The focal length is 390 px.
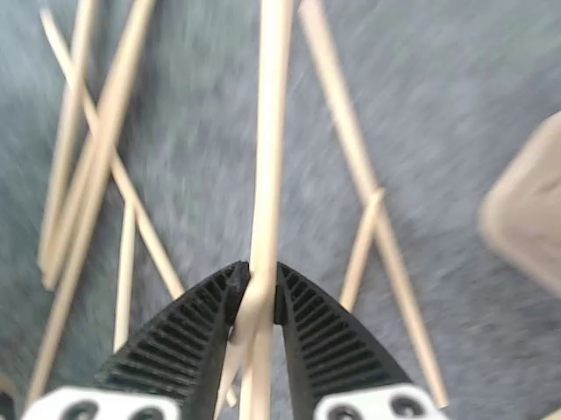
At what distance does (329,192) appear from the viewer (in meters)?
0.190

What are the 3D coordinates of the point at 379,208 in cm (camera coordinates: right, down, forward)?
(4.3, -0.1, 18.9)

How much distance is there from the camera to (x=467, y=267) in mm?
190

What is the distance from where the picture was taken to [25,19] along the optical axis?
7.38 inches

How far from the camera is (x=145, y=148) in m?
0.190

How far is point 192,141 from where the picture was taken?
190mm

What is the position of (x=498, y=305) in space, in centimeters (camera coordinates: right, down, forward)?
(10.0, 4.6, 19.0)

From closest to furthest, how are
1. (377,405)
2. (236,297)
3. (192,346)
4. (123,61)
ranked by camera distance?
1. (377,405)
2. (192,346)
3. (236,297)
4. (123,61)

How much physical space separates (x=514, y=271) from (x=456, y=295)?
1.17 inches

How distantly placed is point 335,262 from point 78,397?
134mm

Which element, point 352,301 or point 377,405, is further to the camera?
point 352,301

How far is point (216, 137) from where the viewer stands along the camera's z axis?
0.189 meters

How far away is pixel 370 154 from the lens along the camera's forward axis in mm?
188

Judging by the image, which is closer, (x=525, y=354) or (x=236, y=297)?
(x=236, y=297)

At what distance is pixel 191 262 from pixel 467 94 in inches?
6.06

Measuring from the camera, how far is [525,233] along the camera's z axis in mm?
185

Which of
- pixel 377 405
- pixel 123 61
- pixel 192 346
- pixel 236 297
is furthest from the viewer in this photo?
pixel 123 61

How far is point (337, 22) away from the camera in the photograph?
0.186 meters

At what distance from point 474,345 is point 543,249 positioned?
5.5 cm

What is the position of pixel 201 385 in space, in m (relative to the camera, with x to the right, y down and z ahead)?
(-0.018, 0.037, 0.083)

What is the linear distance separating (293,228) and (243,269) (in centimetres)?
6.7

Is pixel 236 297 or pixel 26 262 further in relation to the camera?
pixel 26 262

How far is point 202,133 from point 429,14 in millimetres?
120
